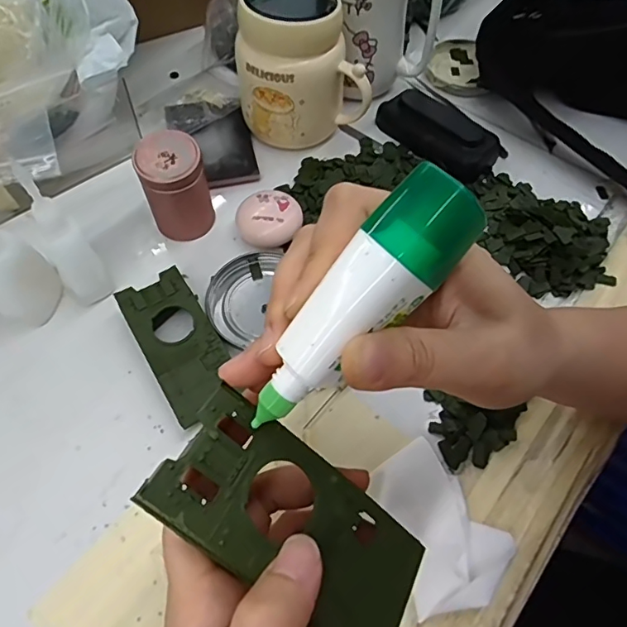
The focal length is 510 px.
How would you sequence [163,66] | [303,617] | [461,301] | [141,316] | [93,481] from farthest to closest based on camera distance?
[163,66], [141,316], [93,481], [461,301], [303,617]

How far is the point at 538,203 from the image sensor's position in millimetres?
406

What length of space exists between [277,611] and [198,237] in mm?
294

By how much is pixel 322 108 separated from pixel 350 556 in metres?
0.34

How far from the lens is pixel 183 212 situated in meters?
0.36

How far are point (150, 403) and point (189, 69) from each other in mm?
336

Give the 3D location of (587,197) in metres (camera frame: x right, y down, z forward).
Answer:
(0.231, -0.098, 0.420)

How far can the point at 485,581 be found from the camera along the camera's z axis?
26.4 cm

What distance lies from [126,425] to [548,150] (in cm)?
40.7

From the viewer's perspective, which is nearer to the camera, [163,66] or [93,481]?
[93,481]

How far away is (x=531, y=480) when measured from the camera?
0.30 metres

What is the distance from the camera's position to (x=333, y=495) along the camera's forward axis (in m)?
0.18

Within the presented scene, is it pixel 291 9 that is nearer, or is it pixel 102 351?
pixel 102 351

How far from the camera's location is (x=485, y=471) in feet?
1.00

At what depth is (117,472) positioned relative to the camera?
0.31 metres

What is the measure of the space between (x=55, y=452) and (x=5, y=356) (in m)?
0.08

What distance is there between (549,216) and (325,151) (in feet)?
0.63

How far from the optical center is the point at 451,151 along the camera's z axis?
408 millimetres

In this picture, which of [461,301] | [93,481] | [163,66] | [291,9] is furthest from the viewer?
[163,66]

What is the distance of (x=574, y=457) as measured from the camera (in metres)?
0.31

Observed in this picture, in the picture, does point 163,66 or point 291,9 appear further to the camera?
point 163,66

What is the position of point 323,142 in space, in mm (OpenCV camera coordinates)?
(9, -149, 441)

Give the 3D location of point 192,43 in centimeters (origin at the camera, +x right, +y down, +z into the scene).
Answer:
(-11.9, -26.6, 49.9)
